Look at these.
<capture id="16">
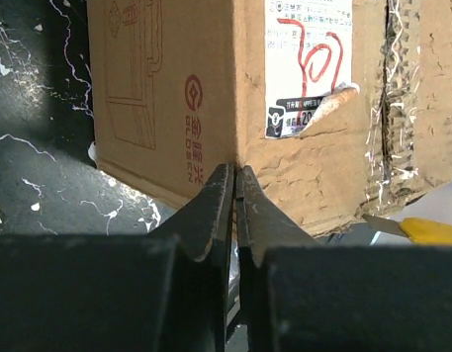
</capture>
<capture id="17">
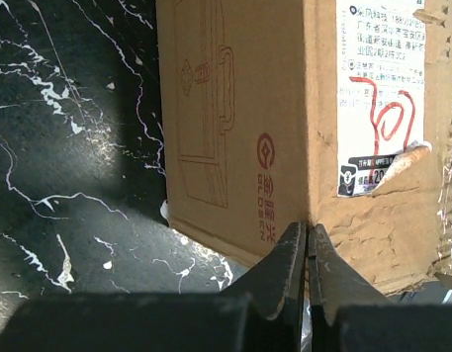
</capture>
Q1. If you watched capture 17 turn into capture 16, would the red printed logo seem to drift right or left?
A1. left

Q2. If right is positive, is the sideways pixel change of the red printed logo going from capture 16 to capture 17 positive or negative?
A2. positive

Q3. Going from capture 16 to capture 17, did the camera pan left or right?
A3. left

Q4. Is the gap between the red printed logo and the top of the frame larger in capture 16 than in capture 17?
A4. no

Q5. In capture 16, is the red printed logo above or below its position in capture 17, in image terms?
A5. above

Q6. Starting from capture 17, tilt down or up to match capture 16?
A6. down

